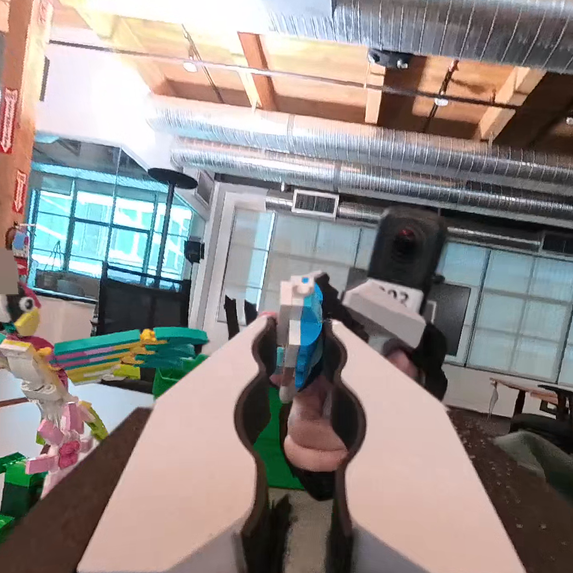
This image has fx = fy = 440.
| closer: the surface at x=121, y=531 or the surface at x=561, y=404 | The surface at x=121, y=531. |
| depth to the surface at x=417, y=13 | 2.6 m. |
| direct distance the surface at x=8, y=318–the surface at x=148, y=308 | 2.1 m. |
